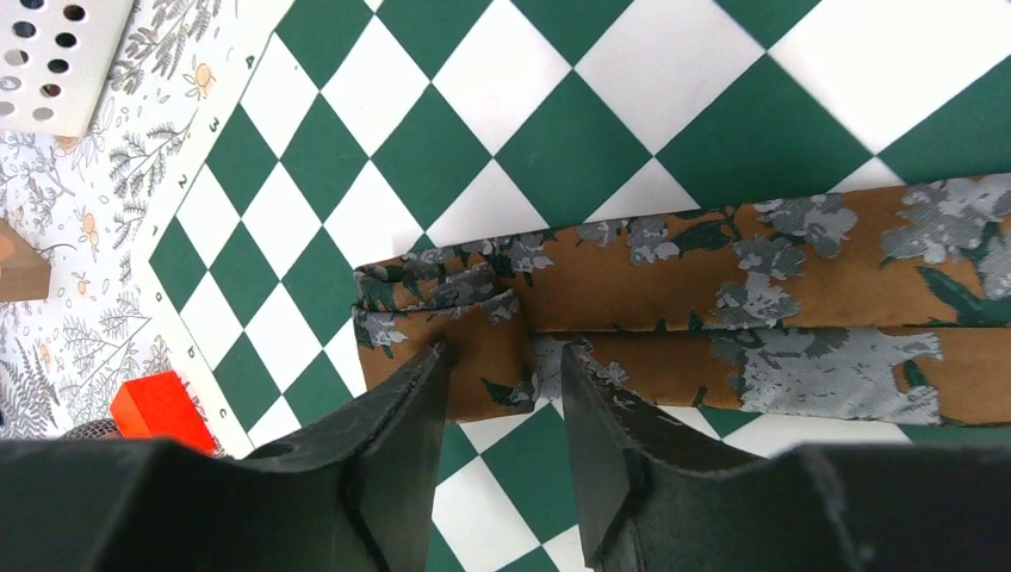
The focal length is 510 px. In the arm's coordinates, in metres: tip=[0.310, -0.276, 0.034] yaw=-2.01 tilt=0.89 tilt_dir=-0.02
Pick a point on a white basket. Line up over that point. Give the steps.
White basket: at (57, 32)
Spot straight below the gripper: (500, 356)
Error right in the picture ≈ -0.236 m
Error up in the picture ≈ 0.134 m
Picture right, in the arm's axes = (cos(yaw), sin(yaw)) = (cos(-2.01), sin(-2.01)) = (-0.425, -0.905)
Picture up, in the arm's axes = (-sin(yaw), cos(yaw)) = (0.905, -0.425)
Move = error right × picture right + error up × picture up = -0.236 × (-0.425, -0.905) + 0.134 × (0.905, -0.425) = (0.222, 0.157) m
Goal = tip + move = (0.310, -0.276) + (0.222, 0.157) = (0.532, -0.119) m
Distance to move = √(0.222² + 0.157²) = 0.272 m
Lined up to begin with (within 0.02 m)? 0.272 ≥ 0.02, so no
